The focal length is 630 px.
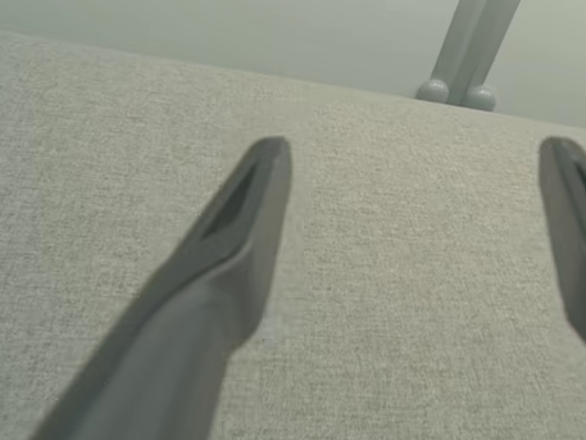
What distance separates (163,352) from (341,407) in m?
0.172

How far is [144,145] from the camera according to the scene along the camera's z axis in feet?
1.060

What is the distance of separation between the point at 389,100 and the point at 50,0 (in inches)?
16.23

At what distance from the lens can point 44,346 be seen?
23.3 centimetres

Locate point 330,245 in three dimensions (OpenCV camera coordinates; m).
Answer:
(0.018, 0.011, 0.291)

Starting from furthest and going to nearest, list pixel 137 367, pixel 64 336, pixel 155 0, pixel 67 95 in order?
pixel 155 0, pixel 67 95, pixel 64 336, pixel 137 367

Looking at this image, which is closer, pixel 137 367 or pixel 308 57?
pixel 137 367

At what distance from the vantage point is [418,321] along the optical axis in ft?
0.879

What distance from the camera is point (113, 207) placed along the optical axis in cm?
28.7

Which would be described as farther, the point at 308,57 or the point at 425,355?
the point at 308,57

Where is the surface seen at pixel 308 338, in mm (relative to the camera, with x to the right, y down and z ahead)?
(7, 45, 252)

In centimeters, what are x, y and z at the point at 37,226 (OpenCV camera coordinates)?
(-10.1, 0.1, 27.1)

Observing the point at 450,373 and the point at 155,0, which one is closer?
the point at 450,373

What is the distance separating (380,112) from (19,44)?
0.225 metres

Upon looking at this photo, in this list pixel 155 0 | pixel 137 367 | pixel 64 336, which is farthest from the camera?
pixel 155 0

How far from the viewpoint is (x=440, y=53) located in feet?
2.328

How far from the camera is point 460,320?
0.272 m

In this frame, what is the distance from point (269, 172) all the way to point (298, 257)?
187 millimetres

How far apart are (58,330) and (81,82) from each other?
0.173 meters

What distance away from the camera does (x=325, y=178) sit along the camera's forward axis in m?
0.328

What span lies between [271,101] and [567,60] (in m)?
0.502

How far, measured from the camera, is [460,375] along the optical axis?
0.825 feet

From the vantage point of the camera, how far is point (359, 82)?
0.731 metres
